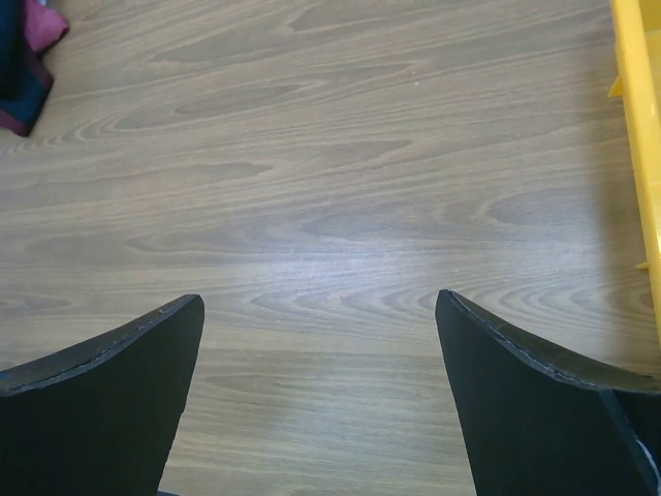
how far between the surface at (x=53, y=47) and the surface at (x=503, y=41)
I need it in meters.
0.584 meters

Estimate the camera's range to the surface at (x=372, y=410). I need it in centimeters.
32.6 centimeters

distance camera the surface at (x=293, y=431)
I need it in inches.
13.7 inches

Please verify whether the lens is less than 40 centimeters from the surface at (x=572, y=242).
yes

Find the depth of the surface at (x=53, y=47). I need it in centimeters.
55.8 centimeters

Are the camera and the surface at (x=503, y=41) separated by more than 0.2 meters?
yes

